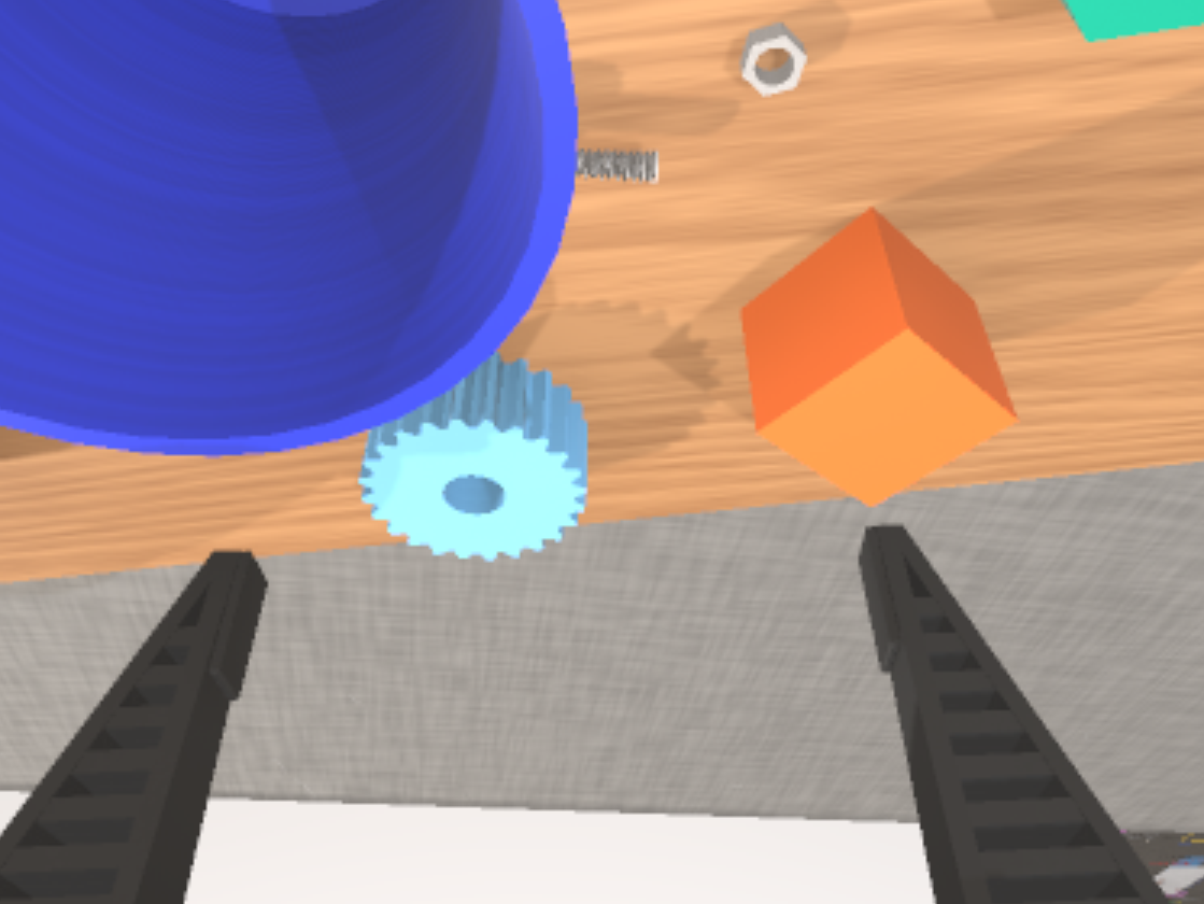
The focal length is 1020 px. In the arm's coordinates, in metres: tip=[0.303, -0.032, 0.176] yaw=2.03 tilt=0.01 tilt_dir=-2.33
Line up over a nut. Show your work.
Nut: pixel (785, 69)
Going straight down, the gripper lands at: (576, 171)
Error right in the image ≈ 0.037 m
Error up in the image ≈ 0.021 m
Image right, in the arm's axes = (cos(yaw), sin(yaw)) = (cos(2.03), sin(2.03)) = (-0.443, 0.896)
Image up, in the arm's axes = (-sin(yaw), cos(yaw)) = (-0.896, -0.443)
Move = error right × image right + error up × image up = 0.037 × (-0.443, 0.896) + 0.021 × (-0.896, -0.443) = (-0.035, 0.024) m
Target = tip + move = (0.303, -0.032) + (-0.035, 0.024) = (0.268, -0.008) m
Distance to move = √((-0.035)² + 0.024²) = 0.042 m
Lined up before the move (within 0.02 m)? 0.042 ≥ 0.02, so no
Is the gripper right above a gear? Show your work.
Gear: pixel (492, 440)
Going straight down, the gripper lands at: (576, 171)
Error right in the image ≈ -0.021 m
Error up in the image ≈ -0.051 m
Image right, in the arm's axes = (cos(yaw), sin(yaw)) = (cos(2.03), sin(2.03)) = (-0.443, 0.896)
Image up, in the arm's axes = (-sin(yaw), cos(yaw)) = (-0.896, -0.443)
Move = error right × image right + error up × image up = -0.021 × (-0.443, 0.896) + (-0.051) × (-0.896, -0.443) = (0.055, 0.004) m
Target = tip + move = (0.303, -0.032) + (0.055, 0.004) = (0.358, -0.028) m
Distance to move = √(0.055² + 0.004²) = 0.055 m
Lined up (within 0.02 m)? 0.055 ≥ 0.02, so no
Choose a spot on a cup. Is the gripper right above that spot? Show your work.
Cup: pixel (111, 130)
Going straight down, the gripper lands at: (576, 171)
Error right in the image ≈ -0.061 m
Error up in the image ≈ 0.033 m
Image right, in the arm's axes = (cos(yaw), sin(yaw)) = (cos(2.03), sin(2.03)) = (-0.443, 0.896)
Image up, in the arm's axes = (-sin(yaw), cos(yaw)) = (-0.896, -0.443)
Move = error right × image right + error up × image up = -0.061 × (-0.443, 0.896) + 0.033 × (-0.896, -0.443) = (-0.003, -0.069) m
Target = tip + move = (0.303, -0.032) + (-0.003, -0.069) = (0.300, -0.101) m
Distance to move = √((-0.003)² + (-0.069)²) = 0.069 m
Lined up (within 0.02 m)? 0.069 ≥ 0.02, so no
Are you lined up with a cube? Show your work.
Cube: pixel (873, 363)
Going straight down, the gripper lands at: (576, 171)
Error right in the image ≈ 0.052 m
Error up in the image ≈ -0.018 m
Image right, in the arm's axes = (cos(yaw), sin(yaw)) = (cos(2.03), sin(2.03)) = (-0.443, 0.896)
Image up, in the arm's axes = (-sin(yaw), cos(yaw)) = (-0.896, -0.443)
Move = error right × image right + error up × image up = 0.052 × (-0.443, 0.896) + (-0.018) × (-0.896, -0.443) = (-0.007, 0.055) m
Target = tip + move = (0.303, -0.032) + (-0.007, 0.055) = (0.296, 0.023) m
Distance to move = √((-0.007)² + 0.055²) = 0.055 m
Lined up (within 0.02 m)? 0.055 ≥ 0.02, so no
